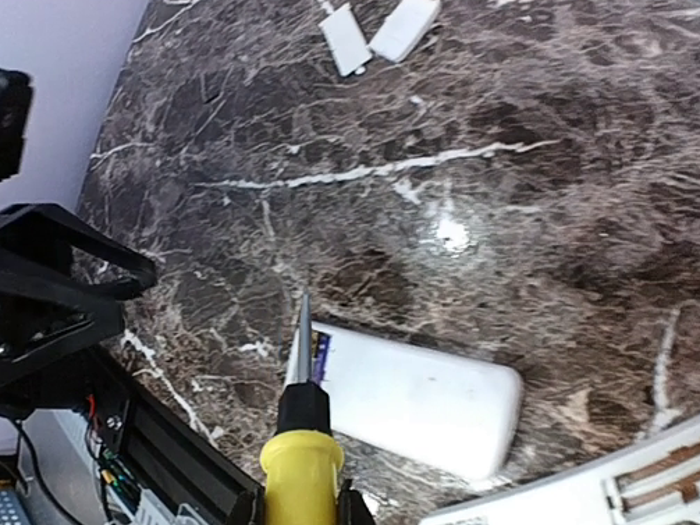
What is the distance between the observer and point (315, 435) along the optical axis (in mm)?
100

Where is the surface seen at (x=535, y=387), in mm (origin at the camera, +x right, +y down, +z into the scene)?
(86, 57, 204)

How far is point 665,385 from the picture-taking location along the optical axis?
0.170m

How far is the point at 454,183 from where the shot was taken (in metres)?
0.246

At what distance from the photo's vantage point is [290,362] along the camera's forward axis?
28.9 centimetres

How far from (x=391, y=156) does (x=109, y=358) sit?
0.333 meters

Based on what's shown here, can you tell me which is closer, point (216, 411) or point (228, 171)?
point (216, 411)

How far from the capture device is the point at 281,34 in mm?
351

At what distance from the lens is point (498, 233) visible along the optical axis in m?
0.228

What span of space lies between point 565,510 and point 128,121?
1.748 ft

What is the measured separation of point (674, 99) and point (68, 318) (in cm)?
30.7

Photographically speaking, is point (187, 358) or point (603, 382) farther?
point (187, 358)

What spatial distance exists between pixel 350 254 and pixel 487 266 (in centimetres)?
8.4

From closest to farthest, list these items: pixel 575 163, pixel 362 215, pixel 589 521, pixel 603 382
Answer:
pixel 589 521
pixel 603 382
pixel 575 163
pixel 362 215

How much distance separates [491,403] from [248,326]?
178 mm

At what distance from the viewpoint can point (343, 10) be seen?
1.023 feet

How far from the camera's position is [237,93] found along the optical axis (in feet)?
1.209

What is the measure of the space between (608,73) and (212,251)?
0.291 meters

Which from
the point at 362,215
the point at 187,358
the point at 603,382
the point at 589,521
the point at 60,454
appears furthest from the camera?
the point at 60,454

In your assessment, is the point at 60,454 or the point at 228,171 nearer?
the point at 228,171

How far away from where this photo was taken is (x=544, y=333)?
0.676 ft

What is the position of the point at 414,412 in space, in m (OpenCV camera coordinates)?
(0.031, 0.070, 0.216)

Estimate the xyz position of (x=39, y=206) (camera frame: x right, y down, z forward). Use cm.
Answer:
(-16.8, -3.1, 22.0)
